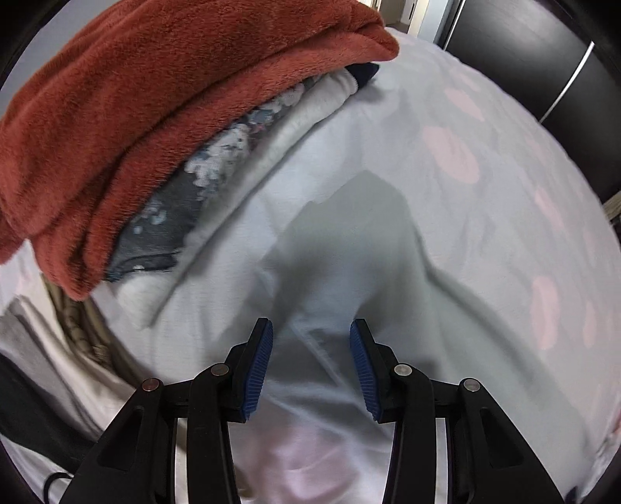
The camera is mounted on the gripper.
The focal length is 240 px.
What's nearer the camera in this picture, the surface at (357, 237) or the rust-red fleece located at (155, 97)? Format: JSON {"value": "rust-red fleece located at (155, 97)"}
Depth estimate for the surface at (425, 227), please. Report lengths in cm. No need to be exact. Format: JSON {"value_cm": 14}
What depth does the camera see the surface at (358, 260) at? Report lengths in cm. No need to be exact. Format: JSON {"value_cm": 13}
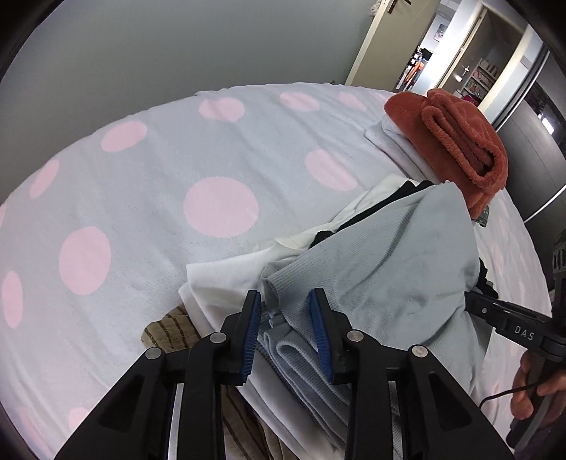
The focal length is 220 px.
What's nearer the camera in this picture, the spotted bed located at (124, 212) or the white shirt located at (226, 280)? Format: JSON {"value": "white shirt"}
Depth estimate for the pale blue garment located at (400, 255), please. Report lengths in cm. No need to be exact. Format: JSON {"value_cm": 14}
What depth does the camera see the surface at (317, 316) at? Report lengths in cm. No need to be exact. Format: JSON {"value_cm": 9}
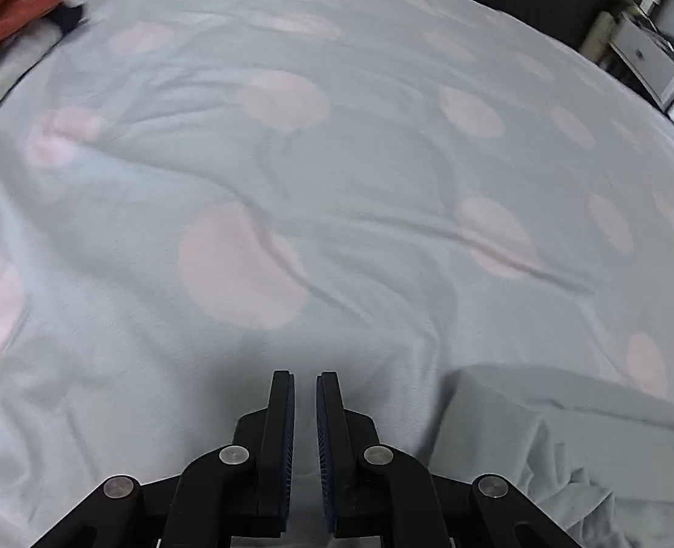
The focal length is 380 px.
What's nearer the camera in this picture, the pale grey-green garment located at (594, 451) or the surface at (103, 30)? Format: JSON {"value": "pale grey-green garment located at (594, 451)"}
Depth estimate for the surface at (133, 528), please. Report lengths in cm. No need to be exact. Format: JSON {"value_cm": 5}
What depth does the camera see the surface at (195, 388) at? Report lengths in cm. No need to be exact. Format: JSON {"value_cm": 15}
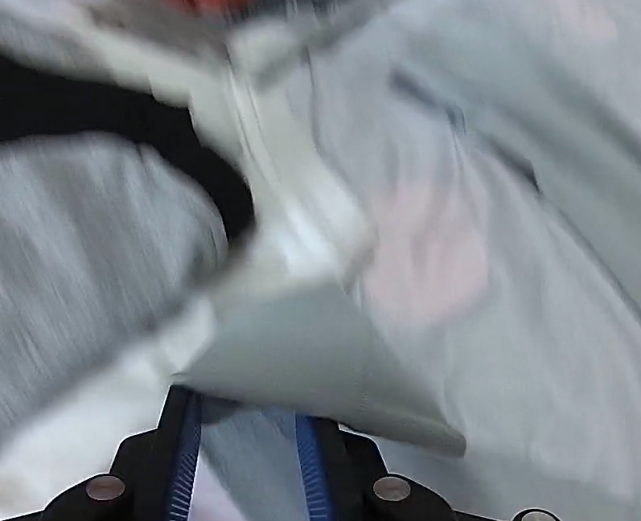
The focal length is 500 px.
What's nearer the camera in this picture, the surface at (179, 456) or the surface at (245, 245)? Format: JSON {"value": "surface at (179, 456)"}
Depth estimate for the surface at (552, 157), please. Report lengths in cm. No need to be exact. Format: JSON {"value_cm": 27}
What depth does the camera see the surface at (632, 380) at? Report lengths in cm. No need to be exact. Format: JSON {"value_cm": 21}
